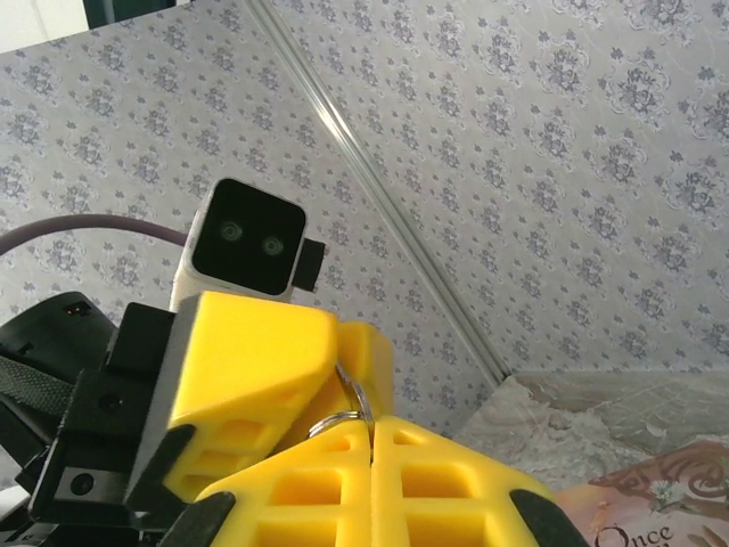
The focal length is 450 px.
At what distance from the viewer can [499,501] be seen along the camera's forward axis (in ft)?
0.20

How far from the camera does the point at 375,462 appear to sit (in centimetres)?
7.3

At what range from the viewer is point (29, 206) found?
0.65 meters

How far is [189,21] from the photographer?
31.88 inches

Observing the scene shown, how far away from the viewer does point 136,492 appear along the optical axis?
0.352 feet

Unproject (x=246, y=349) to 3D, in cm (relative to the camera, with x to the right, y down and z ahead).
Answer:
(-2.7, 1.7, 10.2)

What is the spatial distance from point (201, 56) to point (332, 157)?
11.72 inches

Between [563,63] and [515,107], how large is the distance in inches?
3.42

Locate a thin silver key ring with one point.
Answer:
(344, 418)

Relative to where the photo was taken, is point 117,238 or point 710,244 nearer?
point 710,244

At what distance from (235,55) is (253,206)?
0.78m

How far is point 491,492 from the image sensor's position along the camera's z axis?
0.06m

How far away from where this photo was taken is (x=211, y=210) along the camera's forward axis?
0.583ft

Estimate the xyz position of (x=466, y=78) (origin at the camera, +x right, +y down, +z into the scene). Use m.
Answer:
(0.144, -0.281, 0.634)

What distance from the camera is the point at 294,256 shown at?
0.635 feet

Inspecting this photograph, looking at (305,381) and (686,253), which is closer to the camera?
(305,381)

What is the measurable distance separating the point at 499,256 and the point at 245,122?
1.711 ft

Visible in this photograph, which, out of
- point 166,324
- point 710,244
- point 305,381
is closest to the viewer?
point 305,381
